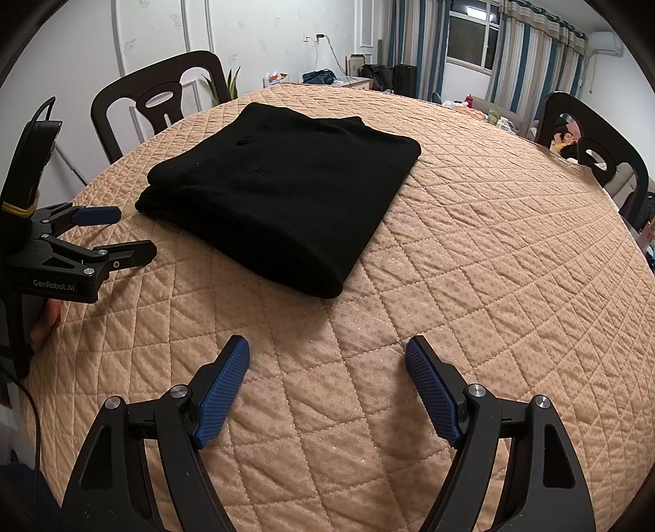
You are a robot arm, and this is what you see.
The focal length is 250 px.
**I'm wondering how far the pants @ (287, 197) is from the spot at (199, 334). Use mm.**
92 mm

**What's the depth to the pants @ (287, 197)? Use mm.**
142 mm

**how far between the spot at (246, 282) and the spot at (197, 416)
Use mm.**
88 mm

**Estimate how far from the lens the spot at (269, 190) is. Use mm.**
148 mm

**What depth does the camera see the spot at (261, 161) at? Use mm.**
177 mm

**Distance of the spot at (199, 334) from the lens? Use mm.**
121 mm

**the spot at (197, 416) further than 100 mm from cam
Yes or no?**
no

**For this image, is the spot at (246, 282) less than 300 mm away from the camera? Yes or no?**
yes

